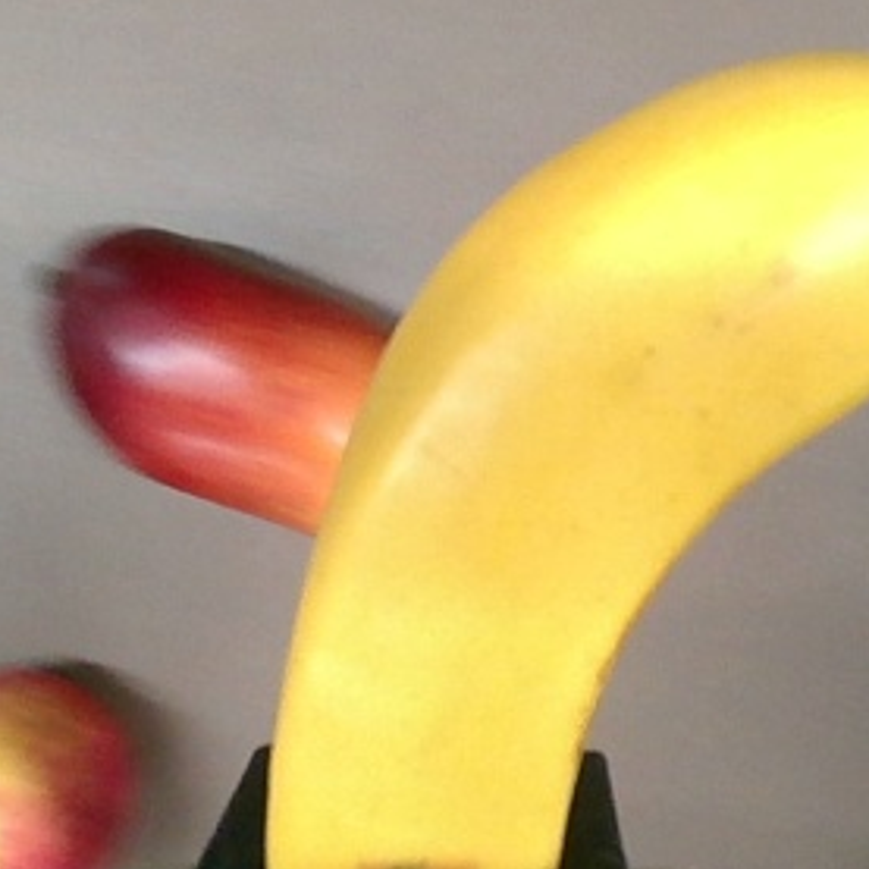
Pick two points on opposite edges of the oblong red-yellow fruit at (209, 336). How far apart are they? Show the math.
True size ~ 6.4 cm
Edge pixels: (157, 479), (241, 252)
Apparent size = sqrt((241 - 157)**2 + (479 - 252)**2) = 242 px
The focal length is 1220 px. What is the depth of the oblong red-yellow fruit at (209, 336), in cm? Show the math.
Depth = focal length * true size / apparent size = 1220 * 6.4 / 242 = 32.3 cm
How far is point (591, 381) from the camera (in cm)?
11.6
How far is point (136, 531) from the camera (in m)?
0.37
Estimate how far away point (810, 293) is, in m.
0.12
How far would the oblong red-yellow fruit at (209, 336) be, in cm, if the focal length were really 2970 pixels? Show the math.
Depth = focal length * true size / apparent size = 2970 * 6.4 / 242 = 78.5 cm
